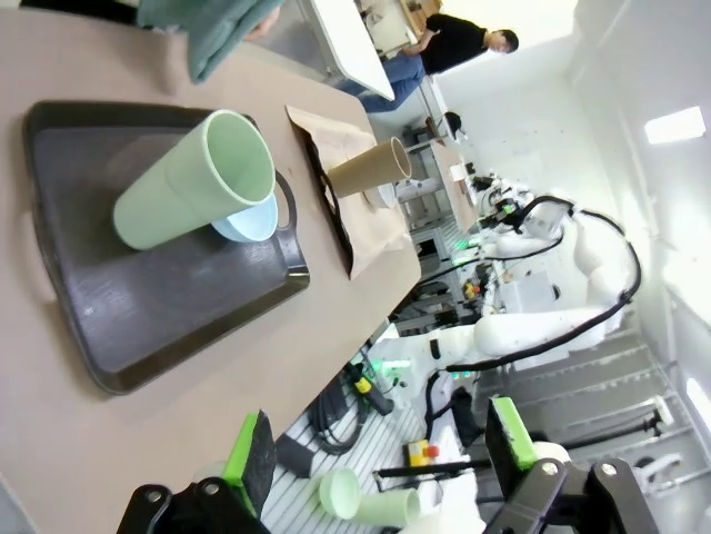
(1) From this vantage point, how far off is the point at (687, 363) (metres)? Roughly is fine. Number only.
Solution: 3.48
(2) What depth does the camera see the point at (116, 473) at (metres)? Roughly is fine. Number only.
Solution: 0.29
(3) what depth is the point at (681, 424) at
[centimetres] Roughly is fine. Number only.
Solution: 315
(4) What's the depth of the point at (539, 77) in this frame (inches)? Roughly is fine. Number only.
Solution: 173
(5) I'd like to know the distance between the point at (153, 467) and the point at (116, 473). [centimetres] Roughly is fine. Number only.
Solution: 4
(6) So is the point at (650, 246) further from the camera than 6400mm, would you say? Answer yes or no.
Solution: No
